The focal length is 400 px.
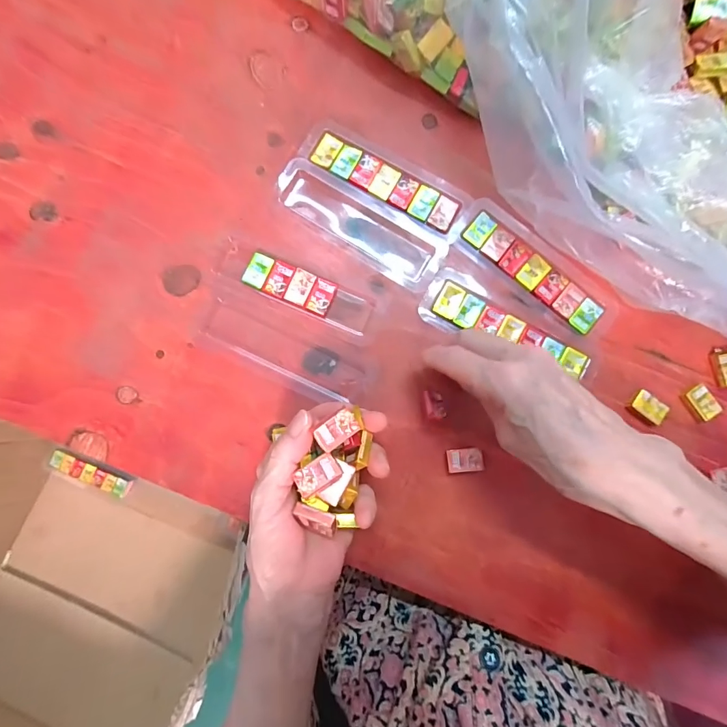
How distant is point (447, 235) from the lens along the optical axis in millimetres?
307

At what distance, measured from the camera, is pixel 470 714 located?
27.4 centimetres

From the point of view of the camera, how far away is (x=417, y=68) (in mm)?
309

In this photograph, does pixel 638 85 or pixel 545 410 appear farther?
pixel 638 85

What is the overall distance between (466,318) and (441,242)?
0.06m

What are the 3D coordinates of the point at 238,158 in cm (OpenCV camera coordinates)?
(-9.8, -16.2, 31.6)

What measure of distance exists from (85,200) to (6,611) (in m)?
0.71

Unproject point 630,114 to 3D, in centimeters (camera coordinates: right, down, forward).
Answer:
(18.8, -17.6, 28.3)

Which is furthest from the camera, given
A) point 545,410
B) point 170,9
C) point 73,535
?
point 73,535

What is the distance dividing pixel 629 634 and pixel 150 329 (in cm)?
42.1

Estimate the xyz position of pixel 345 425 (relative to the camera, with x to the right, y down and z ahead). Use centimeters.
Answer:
(-1.0, 3.6, 23.2)

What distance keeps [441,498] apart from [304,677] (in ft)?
0.47

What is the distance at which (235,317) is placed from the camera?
0.985 ft

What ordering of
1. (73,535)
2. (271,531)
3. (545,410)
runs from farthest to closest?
(73,535) > (271,531) > (545,410)

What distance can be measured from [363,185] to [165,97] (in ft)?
0.57

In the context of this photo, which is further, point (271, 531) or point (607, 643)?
point (607, 643)

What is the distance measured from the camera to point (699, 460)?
0.31 metres

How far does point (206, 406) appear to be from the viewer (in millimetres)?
297

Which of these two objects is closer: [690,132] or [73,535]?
[690,132]

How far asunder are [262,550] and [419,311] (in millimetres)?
191

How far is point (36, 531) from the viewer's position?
64.1 centimetres

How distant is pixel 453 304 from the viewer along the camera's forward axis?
0.988 feet

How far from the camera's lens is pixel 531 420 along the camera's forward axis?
0.21 metres
